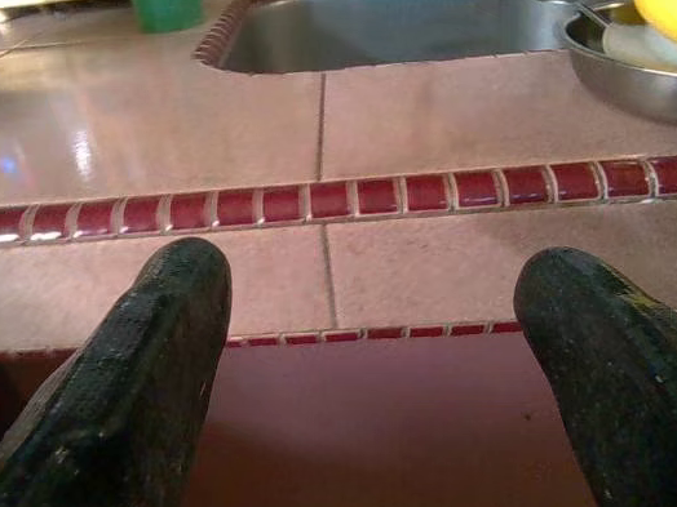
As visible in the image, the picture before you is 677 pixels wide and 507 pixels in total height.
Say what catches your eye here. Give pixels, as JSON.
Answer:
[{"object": "counter", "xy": [91, 145]}]

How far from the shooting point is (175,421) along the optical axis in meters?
0.073

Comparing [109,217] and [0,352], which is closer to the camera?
[109,217]

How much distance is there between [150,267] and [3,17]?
0.604m

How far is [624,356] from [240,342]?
0.207 m

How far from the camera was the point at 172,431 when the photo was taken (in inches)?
2.84

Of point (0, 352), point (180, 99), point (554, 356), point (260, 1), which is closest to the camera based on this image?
point (554, 356)

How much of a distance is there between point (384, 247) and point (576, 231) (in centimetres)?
7.9

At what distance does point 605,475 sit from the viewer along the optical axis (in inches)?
2.96

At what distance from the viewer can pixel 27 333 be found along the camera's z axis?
25.2 centimetres

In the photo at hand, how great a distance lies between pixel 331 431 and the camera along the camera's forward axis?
1.368ft

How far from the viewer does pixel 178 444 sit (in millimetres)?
75

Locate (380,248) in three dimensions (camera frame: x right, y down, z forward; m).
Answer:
(0.018, -0.003, 0.218)

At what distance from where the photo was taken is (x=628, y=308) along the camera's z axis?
2.98 inches

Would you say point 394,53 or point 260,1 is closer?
point 260,1

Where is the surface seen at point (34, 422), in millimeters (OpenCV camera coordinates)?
(-34, 19, 59)

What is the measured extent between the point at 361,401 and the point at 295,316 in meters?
0.168

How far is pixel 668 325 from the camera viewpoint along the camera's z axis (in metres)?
0.071
